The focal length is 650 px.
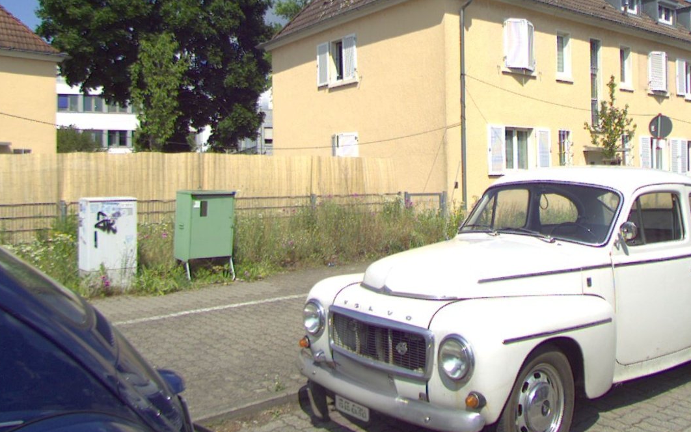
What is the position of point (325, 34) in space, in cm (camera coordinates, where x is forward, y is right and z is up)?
(2045, -63, 559)

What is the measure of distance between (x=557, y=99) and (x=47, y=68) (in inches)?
733

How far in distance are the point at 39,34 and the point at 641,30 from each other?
23378 millimetres

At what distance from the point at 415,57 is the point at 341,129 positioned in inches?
150

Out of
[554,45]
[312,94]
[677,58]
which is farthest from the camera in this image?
[677,58]

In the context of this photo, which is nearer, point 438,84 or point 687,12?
point 438,84

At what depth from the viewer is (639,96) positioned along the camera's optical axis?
2159cm

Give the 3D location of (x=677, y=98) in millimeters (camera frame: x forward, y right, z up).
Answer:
(23134, 12119, 4109)

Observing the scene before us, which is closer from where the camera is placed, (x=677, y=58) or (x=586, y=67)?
(x=586, y=67)

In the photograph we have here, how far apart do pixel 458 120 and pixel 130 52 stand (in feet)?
49.4

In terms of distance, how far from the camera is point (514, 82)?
17.8m

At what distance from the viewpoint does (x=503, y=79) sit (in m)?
17.5

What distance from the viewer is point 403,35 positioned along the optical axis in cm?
1749

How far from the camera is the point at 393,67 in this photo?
1785 cm

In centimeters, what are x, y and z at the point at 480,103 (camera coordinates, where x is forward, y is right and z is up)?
(1698, 361, 288)

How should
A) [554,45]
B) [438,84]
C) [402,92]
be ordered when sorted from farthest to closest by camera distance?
[554,45] > [402,92] > [438,84]

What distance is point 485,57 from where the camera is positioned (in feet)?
56.0

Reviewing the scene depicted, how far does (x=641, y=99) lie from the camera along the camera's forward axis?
71.1ft

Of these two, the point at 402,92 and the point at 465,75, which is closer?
the point at 465,75

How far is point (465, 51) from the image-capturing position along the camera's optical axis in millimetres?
16573

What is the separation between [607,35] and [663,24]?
4.72 m

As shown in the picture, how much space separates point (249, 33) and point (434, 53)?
14.5 metres

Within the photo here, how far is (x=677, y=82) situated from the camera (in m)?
23.1
